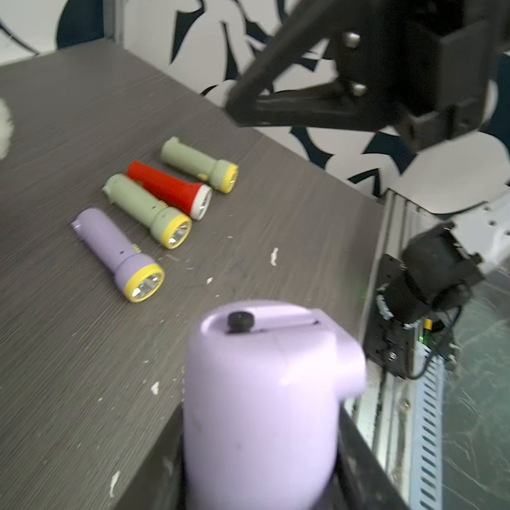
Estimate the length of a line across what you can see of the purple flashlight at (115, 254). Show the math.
True size ≈ 12.0 cm
Endpoints: (77, 216), (153, 292)
Size in the image = sqrt((153 - 77)^2 + (292 - 216)^2) = 107 px
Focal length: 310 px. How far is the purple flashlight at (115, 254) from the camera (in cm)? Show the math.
Depth = focal length * true size / size in the image = 310 * 12.0 / 107 = 34.8 cm
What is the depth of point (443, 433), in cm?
39.2
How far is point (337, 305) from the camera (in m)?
0.458
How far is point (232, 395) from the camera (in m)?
0.062
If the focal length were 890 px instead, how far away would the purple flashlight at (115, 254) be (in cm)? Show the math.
Depth = focal length * true size / size in the image = 890 * 12.0 / 107 = 99.8 cm
